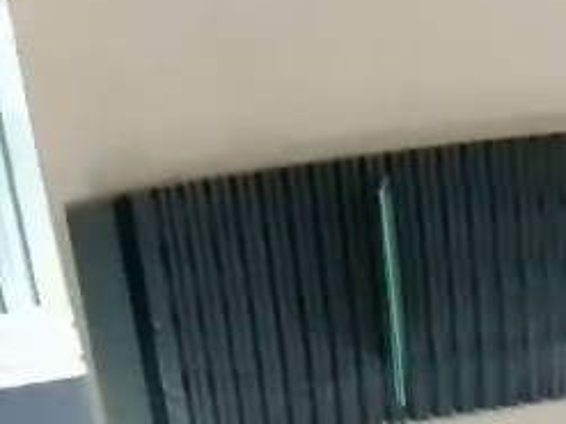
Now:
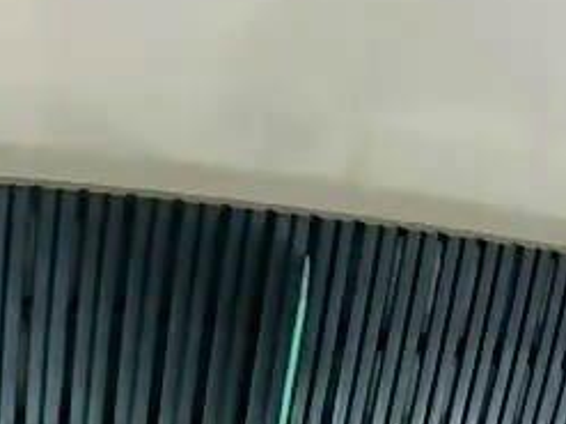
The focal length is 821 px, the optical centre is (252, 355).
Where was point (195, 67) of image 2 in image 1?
[300, 92]
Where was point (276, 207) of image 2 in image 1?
[363, 154]
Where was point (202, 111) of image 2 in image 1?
[310, 115]
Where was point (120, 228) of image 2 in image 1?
[282, 190]
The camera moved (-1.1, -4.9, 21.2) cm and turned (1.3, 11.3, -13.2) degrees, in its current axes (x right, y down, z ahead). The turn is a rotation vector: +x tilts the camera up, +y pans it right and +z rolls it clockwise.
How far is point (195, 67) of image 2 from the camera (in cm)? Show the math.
Match in image 1: (300, 92)
Lens distortion: too large to triangulate
Depth by eye ≈ 27.7 cm
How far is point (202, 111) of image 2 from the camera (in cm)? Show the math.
Match in image 1: (310, 115)
Lens distortion: too large to triangulate
Depth by eye ≈ 28.2 cm
